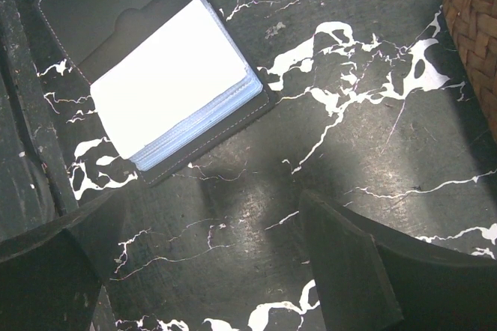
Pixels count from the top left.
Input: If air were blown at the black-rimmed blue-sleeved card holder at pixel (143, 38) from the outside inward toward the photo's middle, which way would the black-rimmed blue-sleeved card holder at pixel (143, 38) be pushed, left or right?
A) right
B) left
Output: A
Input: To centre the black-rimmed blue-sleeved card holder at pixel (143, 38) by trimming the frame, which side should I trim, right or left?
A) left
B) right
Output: B
